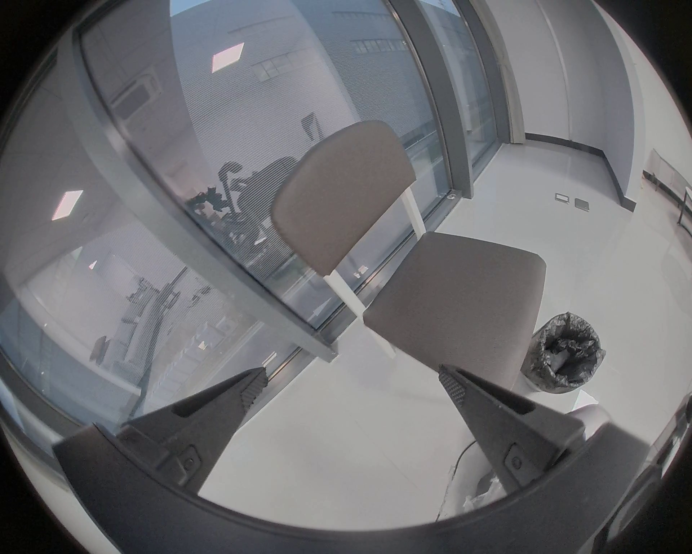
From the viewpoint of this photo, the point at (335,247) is 0.36 metres away.
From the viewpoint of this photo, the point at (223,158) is 0.48 metres away.
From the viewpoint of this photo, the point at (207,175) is 0.47 metres away.
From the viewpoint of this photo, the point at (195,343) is 0.63 metres away.
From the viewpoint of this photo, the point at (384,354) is 0.81 metres away.
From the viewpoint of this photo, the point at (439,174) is 1.14 metres away.
